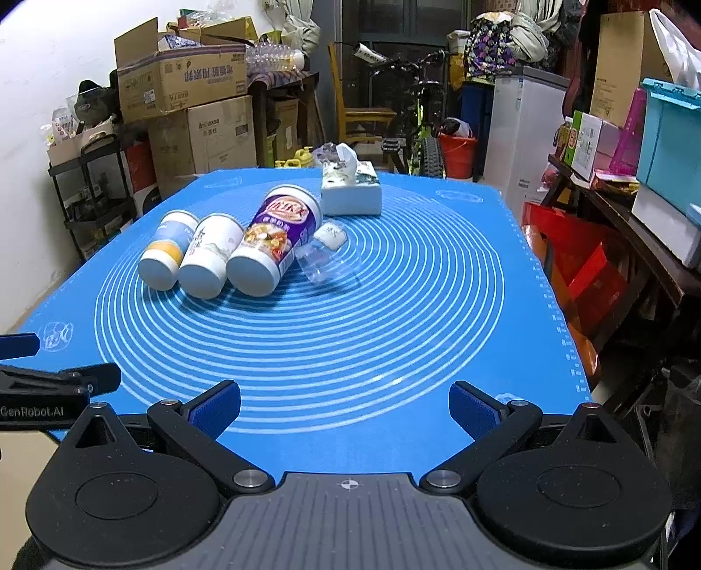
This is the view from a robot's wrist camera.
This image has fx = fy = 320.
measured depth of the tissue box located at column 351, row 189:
0.439 m
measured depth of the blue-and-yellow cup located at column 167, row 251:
0.313 m
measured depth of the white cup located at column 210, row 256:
0.297 m
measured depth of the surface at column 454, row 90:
1.928 m
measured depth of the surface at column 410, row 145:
1.156 m
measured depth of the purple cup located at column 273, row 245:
0.302 m
